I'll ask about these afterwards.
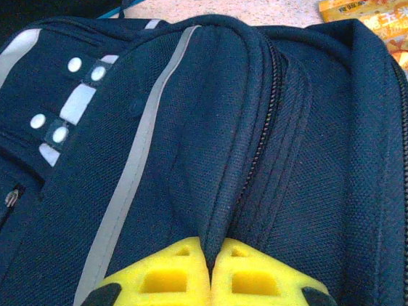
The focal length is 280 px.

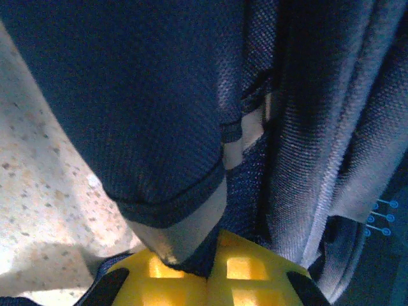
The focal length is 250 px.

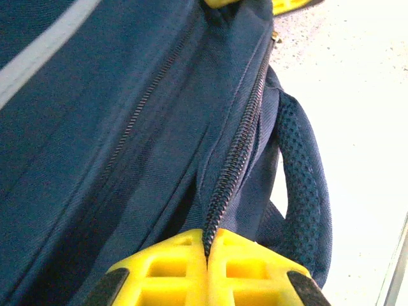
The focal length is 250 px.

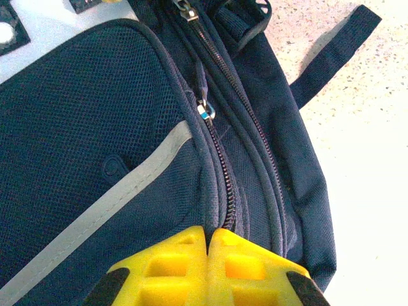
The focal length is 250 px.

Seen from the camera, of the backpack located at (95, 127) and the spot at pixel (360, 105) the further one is the spot at pixel (360, 105).
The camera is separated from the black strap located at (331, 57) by 23.3 centimeters.
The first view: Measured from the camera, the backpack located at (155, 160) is 11.0 centimeters away.
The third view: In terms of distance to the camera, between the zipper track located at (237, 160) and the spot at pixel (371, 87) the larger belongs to the spot at pixel (371, 87).
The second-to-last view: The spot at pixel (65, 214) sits 10.2 centimeters from the camera.
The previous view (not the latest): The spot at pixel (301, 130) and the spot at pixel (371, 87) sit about 23.3 centimeters from each other.
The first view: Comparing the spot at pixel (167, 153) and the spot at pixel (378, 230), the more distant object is the spot at pixel (167, 153).
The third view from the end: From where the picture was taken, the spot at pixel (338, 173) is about 7.6 centimeters away.
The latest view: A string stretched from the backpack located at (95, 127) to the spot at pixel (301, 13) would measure 22.1 centimeters.
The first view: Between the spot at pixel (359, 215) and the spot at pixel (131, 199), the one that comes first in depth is the spot at pixel (359, 215).
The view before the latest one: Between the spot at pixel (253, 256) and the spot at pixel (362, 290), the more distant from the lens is the spot at pixel (362, 290).
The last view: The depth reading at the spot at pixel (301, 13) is 23.9 centimeters.
